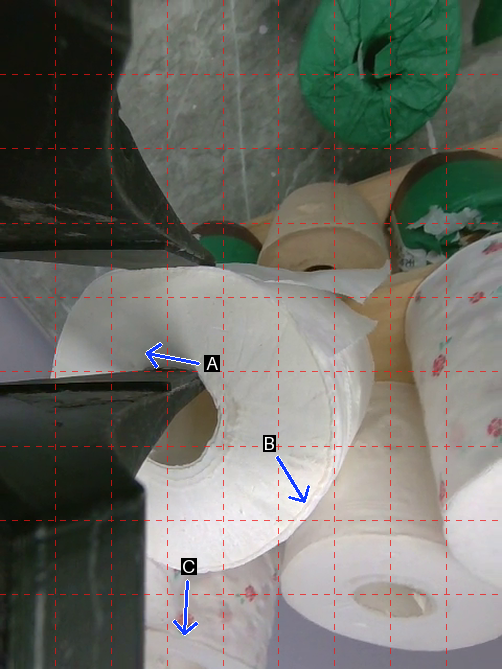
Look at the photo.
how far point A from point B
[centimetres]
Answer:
6.8 centimeters
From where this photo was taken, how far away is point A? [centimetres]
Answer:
13.6 centimeters
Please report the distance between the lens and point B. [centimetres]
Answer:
12.1 centimeters
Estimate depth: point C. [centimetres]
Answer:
24.7 centimeters
